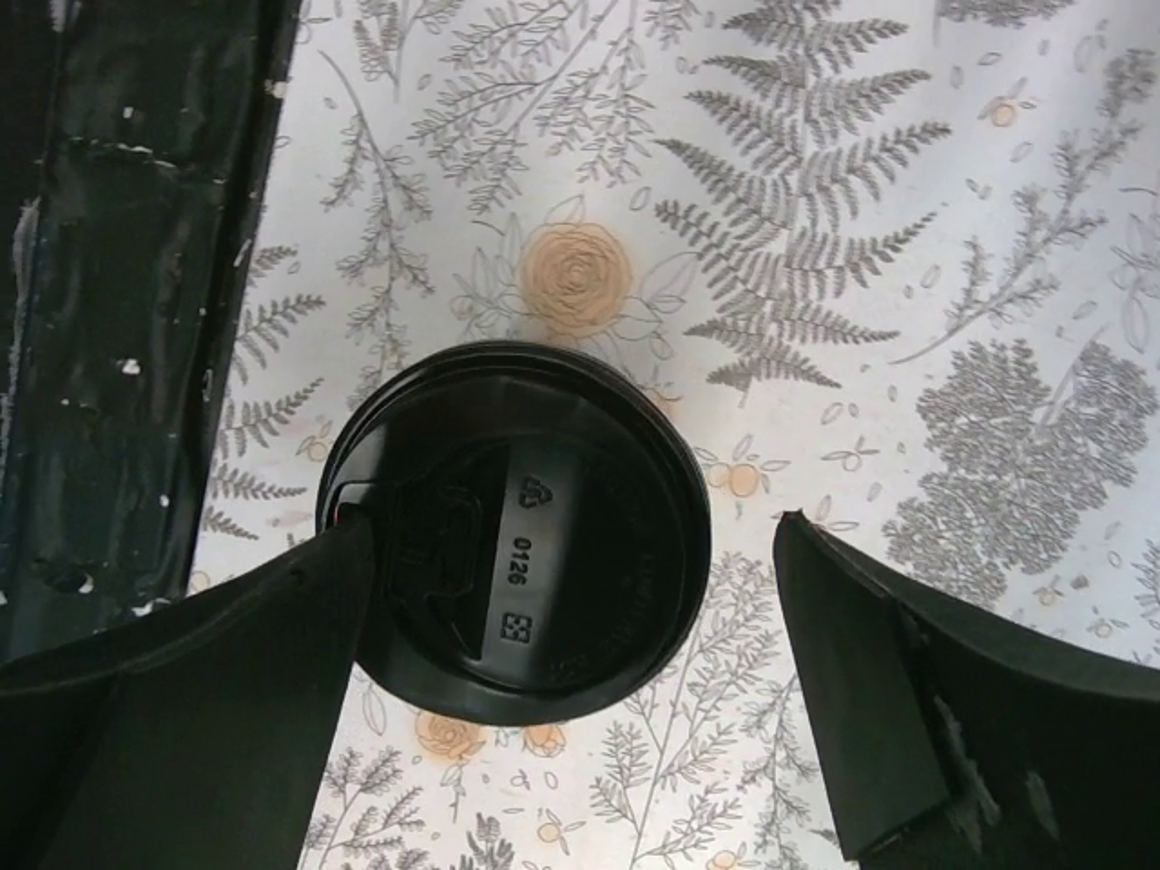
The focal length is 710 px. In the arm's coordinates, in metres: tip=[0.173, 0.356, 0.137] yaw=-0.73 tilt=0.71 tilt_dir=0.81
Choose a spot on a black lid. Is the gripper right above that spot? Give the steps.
Black lid: pixel (537, 502)
Spot straight below the gripper: (574, 534)
Offset right in the picture ≈ -0.008 m
Offset up in the picture ≈ 0.008 m
Picture right, in the arm's axes = (cos(yaw), sin(yaw)) = (cos(-0.73), sin(-0.73)) = (0.745, -0.667)
Picture up, in the arm's axes = (-sin(yaw), cos(yaw)) = (0.667, 0.745)
Move = offset right × picture right + offset up × picture up = -0.008 × (0.745, -0.667) + 0.008 × (0.667, 0.745) = (-0.001, 0.011) m
Target = tip + move = (0.173, 0.356) + (-0.001, 0.011) = (0.172, 0.367) m
Length of the move = √((-0.001)² + 0.011²) = 0.011 m
Lined up (within 0.02 m)? 0.011 < 0.02, so yes
